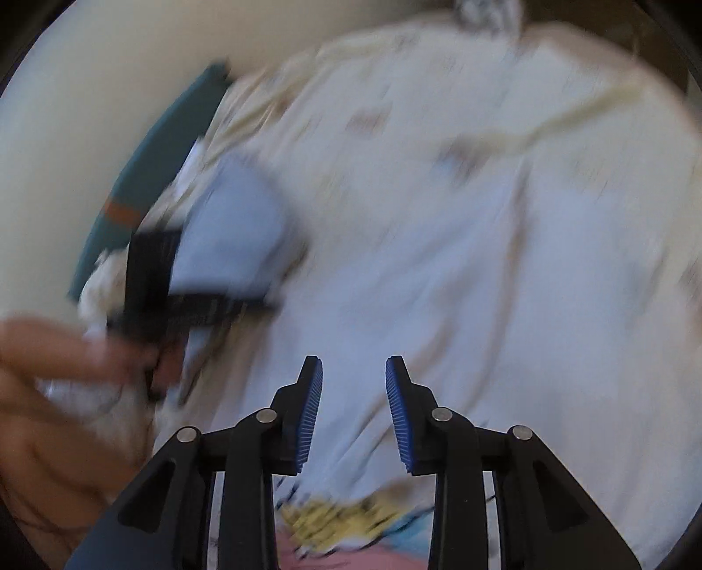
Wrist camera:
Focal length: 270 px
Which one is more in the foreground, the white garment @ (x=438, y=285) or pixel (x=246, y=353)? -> the white garment @ (x=438, y=285)
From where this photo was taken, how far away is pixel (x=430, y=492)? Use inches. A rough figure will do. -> 6 in
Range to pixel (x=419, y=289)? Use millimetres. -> 208 mm
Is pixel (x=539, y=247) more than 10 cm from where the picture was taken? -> yes
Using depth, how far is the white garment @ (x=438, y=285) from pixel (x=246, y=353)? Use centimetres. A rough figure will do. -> 21 cm
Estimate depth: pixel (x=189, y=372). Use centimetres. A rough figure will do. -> 31 cm
